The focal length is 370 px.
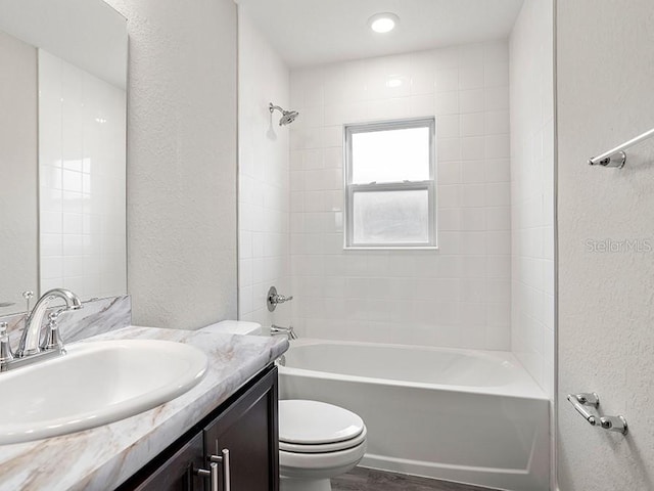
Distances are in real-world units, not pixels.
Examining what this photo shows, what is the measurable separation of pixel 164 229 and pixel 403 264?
5.54 feet

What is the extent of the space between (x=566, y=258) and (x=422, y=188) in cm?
132

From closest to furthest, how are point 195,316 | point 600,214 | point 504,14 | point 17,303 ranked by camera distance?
1. point 17,303
2. point 600,214
3. point 195,316
4. point 504,14

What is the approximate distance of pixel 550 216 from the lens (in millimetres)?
1717

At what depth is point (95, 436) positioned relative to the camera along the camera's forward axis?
1.82 ft

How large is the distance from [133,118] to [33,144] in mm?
430

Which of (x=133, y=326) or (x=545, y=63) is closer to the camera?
(x=133, y=326)

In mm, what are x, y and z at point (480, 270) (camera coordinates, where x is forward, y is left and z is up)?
(2547, -1055, -172)

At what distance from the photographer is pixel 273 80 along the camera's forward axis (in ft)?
8.60

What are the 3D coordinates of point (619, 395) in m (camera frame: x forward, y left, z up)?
(1.08, -0.85, -0.44)

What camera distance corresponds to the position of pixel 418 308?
8.73 feet

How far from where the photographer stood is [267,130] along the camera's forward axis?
253 cm

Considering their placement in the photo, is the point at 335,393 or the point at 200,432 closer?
the point at 200,432

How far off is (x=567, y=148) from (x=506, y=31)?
1.34 m

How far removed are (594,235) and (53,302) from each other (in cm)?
174

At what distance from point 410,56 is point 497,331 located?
202 centimetres

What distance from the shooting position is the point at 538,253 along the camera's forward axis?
6.26 feet

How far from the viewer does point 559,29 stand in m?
1.58

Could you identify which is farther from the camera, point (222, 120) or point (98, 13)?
point (222, 120)

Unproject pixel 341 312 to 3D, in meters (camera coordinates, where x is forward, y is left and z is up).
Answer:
(2.82, -0.11, -0.51)

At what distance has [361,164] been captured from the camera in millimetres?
2875

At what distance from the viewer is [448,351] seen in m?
2.55

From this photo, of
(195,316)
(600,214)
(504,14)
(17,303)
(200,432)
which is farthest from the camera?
(504,14)
